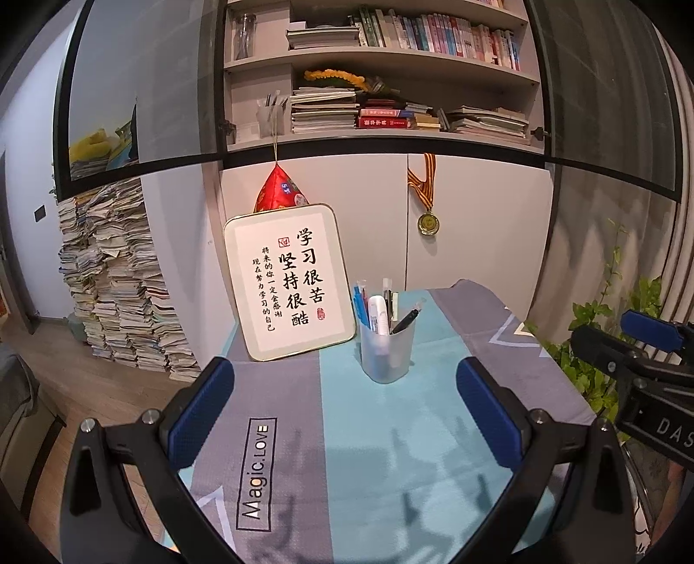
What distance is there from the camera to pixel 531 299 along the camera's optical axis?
0.872 meters

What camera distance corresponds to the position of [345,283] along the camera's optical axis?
18.04 inches

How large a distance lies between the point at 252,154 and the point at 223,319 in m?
0.512

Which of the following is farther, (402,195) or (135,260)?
(135,260)

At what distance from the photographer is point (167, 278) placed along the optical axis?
0.710 m

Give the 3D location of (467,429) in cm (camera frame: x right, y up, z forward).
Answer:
(15.3, -18.8, 28.2)

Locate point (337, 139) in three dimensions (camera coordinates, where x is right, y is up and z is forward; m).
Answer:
(-0.031, 0.383, 0.638)

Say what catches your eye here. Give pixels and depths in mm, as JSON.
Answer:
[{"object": "pens", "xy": [382, 308], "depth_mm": 351}, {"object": "medal", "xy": [428, 224], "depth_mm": 716}, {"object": "bench", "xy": [499, 347], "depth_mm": 411}, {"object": "white framed board", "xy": [289, 282], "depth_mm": 429}, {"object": "translucent pen cup", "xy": [386, 352], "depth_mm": 343}, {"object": "red hanging pouch", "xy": [280, 191], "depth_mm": 594}]

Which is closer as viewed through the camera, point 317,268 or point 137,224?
point 317,268

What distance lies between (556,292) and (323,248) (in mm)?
908

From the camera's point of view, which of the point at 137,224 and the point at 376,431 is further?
the point at 137,224

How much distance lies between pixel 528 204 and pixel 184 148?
3.413 ft

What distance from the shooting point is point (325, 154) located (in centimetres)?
65.2

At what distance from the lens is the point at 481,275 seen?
815mm

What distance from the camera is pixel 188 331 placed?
80.9 centimetres

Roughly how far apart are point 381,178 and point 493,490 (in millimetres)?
702

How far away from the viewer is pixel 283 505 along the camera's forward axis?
205mm

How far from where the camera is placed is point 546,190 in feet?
2.225
